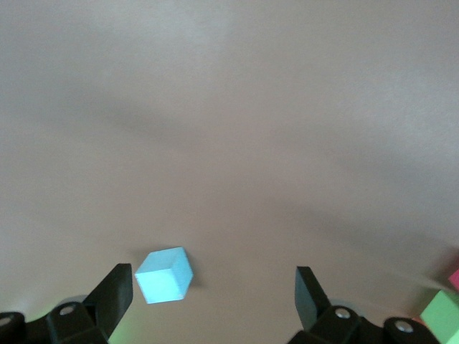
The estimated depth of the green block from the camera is 0.415 metres.
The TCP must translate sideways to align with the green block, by 0.324 metres right.
